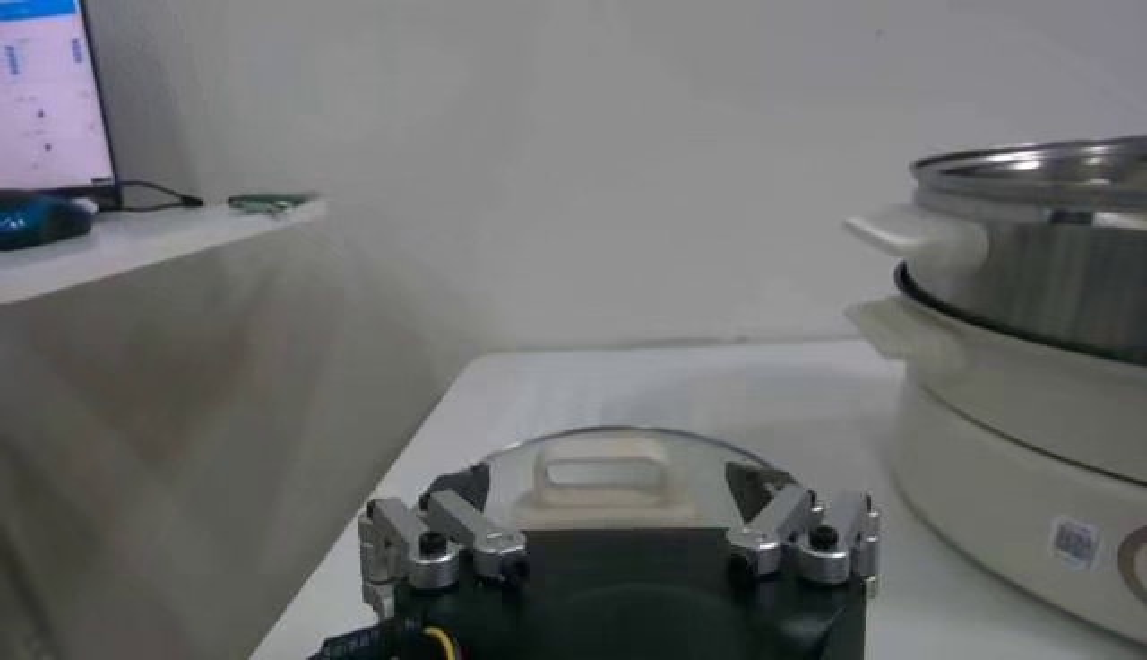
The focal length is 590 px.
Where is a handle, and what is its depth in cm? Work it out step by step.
Location: (941, 244)
Opposite edges: (847, 220), (984, 258)
Size in pixels = sqrt((984 - 847)**2 + (258 - 220)**2) = 142 px
Actual size ~ 7.7 cm
Depth = focal length * actual size / size in pixels = 590 * 7.7 / 142 = 32.0 cm
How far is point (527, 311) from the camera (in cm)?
71.9
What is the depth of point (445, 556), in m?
0.154
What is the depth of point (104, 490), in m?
0.878
